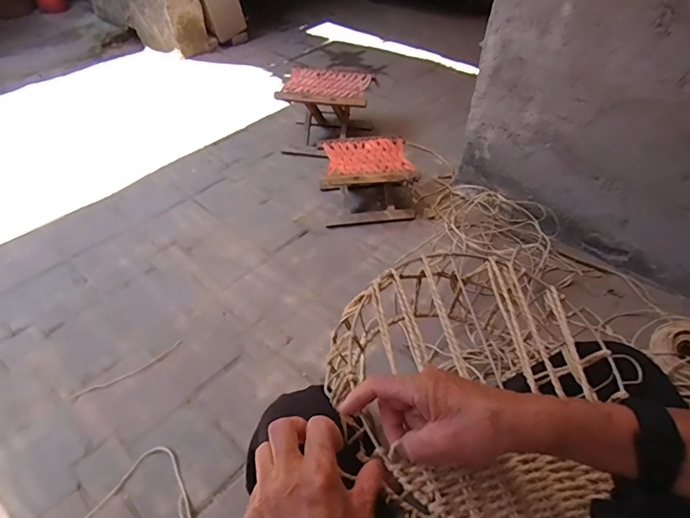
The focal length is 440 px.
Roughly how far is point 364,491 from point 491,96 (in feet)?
4.039

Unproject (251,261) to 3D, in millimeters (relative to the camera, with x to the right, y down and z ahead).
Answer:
(-277, 6, 1295)

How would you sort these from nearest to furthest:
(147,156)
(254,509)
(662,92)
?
1. (254,509)
2. (662,92)
3. (147,156)

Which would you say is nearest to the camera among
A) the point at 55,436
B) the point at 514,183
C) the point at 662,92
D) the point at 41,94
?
the point at 55,436

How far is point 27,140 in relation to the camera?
1842mm

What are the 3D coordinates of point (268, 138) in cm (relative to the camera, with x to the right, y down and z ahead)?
(-31.8, -49.6, 181.6)

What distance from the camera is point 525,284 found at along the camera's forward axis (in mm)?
1230

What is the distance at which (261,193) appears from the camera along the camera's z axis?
154.8cm

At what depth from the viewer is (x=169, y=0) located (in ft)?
7.194

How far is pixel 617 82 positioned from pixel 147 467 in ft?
4.472

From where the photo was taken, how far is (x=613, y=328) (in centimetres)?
115.9

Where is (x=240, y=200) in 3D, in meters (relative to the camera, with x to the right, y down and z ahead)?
(-0.357, -0.199, 1.508)

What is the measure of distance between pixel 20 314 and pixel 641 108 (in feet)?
5.449

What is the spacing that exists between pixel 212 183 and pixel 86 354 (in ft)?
2.436

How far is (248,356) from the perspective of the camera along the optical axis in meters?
1.046

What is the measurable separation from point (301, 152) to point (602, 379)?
1402 mm

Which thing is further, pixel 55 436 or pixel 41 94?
pixel 41 94

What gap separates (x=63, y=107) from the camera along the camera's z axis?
6.764ft

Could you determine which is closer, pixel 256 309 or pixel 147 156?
pixel 256 309

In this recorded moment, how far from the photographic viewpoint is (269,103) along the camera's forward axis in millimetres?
2039

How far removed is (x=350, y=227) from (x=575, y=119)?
70.2cm

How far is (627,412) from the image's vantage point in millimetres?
304

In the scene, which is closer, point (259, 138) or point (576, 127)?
point (576, 127)
